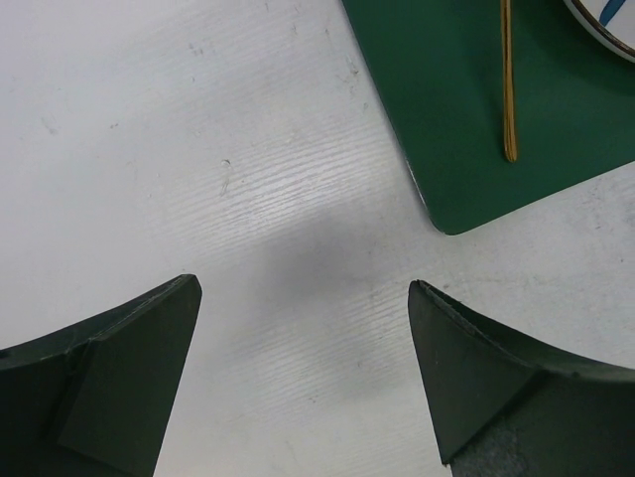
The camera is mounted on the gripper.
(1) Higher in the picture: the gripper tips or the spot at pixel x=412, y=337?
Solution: The gripper tips are higher in the picture.
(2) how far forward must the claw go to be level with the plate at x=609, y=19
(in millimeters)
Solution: Around 164 mm forward.
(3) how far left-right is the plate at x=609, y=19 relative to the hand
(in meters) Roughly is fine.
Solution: Just about 0.17 m right.
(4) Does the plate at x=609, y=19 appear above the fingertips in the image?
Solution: Yes.
